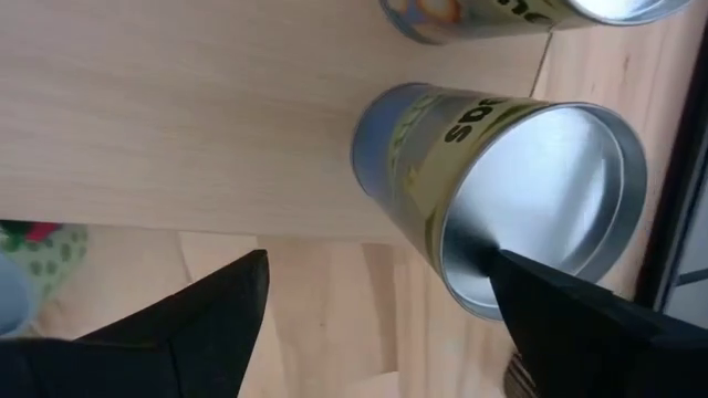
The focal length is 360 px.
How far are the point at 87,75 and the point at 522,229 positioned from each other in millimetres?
178

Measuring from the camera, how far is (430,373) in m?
0.315

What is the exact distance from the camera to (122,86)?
6.01 inches

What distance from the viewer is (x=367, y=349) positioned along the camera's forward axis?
0.950 feet

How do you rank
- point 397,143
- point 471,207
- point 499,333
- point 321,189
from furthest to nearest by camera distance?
point 499,333, point 321,189, point 397,143, point 471,207

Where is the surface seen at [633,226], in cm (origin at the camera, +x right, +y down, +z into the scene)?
(8.8, 0.8, 11.1)

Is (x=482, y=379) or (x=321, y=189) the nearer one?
(x=321, y=189)

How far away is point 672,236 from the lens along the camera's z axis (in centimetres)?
30.6

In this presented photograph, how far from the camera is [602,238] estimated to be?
0.374 ft

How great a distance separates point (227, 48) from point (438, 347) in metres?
0.277

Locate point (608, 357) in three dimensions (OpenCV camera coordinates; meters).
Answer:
(0.047, 0.029, 0.065)

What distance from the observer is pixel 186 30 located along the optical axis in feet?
0.495

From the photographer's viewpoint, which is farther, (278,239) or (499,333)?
(499,333)

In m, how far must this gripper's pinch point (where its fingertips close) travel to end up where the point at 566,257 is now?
0.058

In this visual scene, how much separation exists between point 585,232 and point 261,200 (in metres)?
0.140

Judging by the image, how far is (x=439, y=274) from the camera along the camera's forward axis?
0.344 ft

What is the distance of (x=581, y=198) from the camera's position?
0.108 meters

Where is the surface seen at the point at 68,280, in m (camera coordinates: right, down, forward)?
(-0.136, 0.038, 0.170)

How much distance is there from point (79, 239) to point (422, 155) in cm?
17.9

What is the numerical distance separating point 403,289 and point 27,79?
0.247 m

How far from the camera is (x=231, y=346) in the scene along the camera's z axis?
7.9cm

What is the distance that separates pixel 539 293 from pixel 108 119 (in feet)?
0.579

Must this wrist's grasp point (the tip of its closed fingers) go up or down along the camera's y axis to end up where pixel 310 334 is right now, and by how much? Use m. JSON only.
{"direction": "down", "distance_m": 0.083}

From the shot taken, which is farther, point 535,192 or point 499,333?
point 499,333

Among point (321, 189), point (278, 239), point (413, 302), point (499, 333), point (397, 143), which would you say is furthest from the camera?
point (499, 333)

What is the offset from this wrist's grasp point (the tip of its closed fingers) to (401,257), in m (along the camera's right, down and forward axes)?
(0.026, 0.023, 0.156)

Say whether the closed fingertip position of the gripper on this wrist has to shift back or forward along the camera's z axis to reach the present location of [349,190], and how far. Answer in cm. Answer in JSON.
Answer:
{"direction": "forward", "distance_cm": 8.3}
